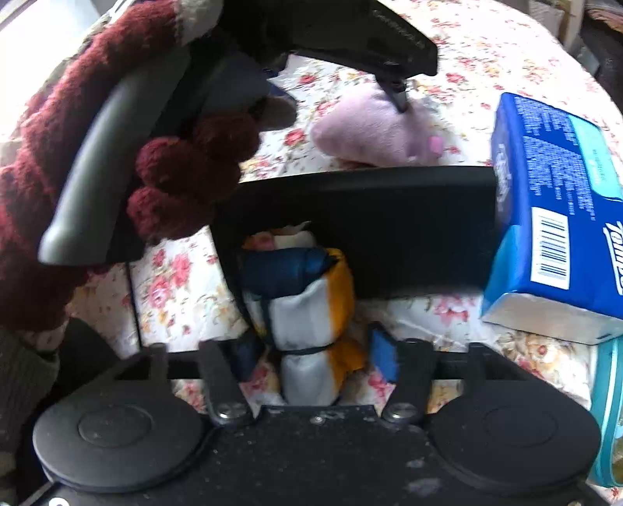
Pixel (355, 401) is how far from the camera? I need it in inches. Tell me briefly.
6.1 in or so.
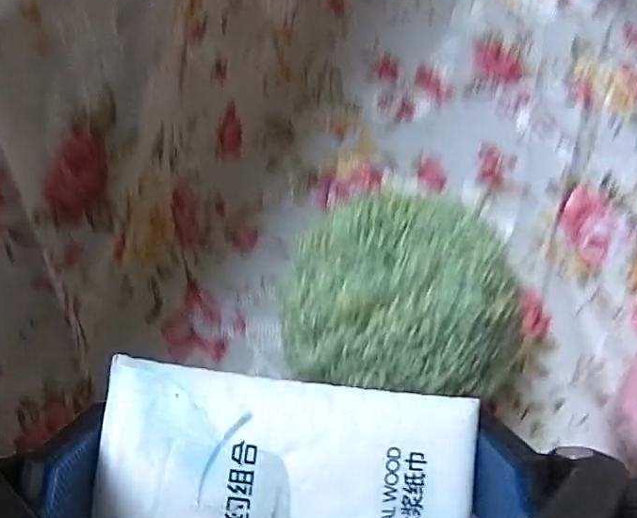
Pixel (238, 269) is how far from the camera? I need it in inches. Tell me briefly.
8.9 in or so.
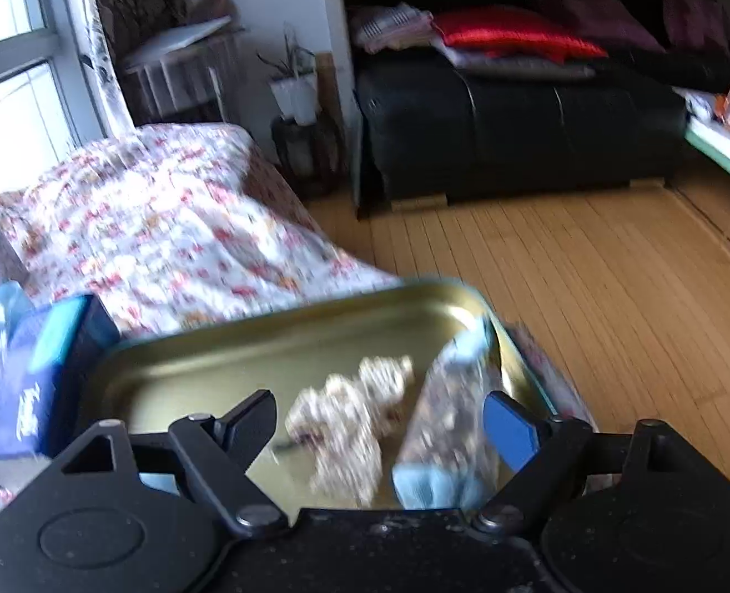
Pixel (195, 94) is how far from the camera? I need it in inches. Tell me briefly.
35.0 in or so.
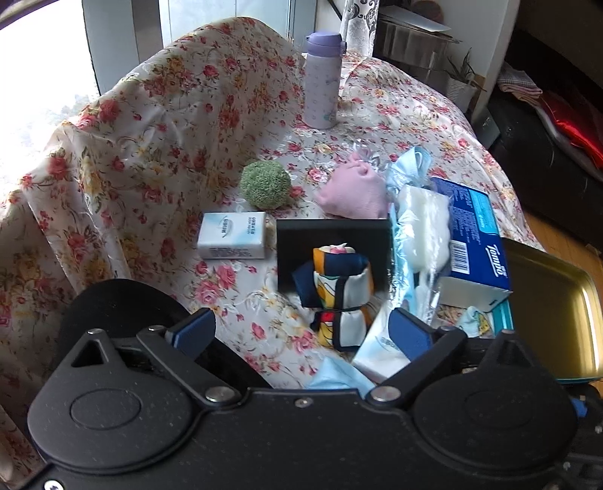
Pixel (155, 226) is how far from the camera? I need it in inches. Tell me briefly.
10.8 in or so.
